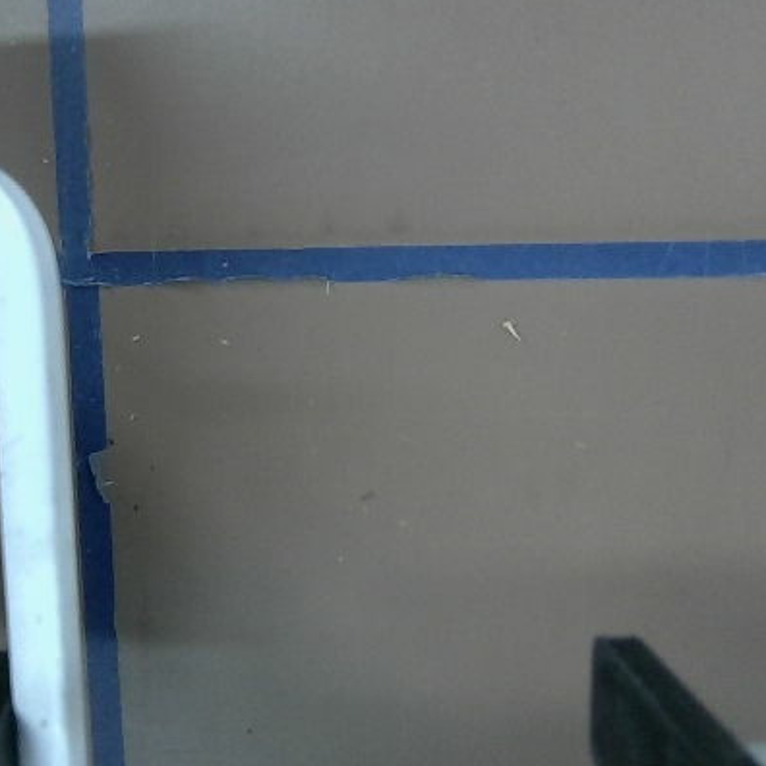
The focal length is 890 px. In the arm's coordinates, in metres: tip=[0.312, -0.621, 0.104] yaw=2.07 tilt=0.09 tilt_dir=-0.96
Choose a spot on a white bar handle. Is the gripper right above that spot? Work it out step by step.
White bar handle: at (33, 447)
Going straight down, the gripper lands at: (321, 496)
Error right in the image ≈ -0.037 m
Error up in the image ≈ 0.047 m
Image right, in the arm's axes = (cos(yaw), sin(yaw)) = (cos(2.07), sin(2.07)) = (-0.479, 0.878)
Image up, in the arm's axes = (-sin(yaw), cos(yaw)) = (-0.878, -0.479)
Move = error right × image right + error up × image up = -0.037 × (-0.479, 0.878) + 0.047 × (-0.878, -0.479) = (-0.024, -0.055) m
Target = tip + move = (0.312, -0.621) + (-0.024, -0.055) = (0.288, -0.676) m
Length of the move = √((-0.024)² + (-0.055)²) = 0.060 m
Lined up (within 0.02 m)? 0.060 ≥ 0.02, so no
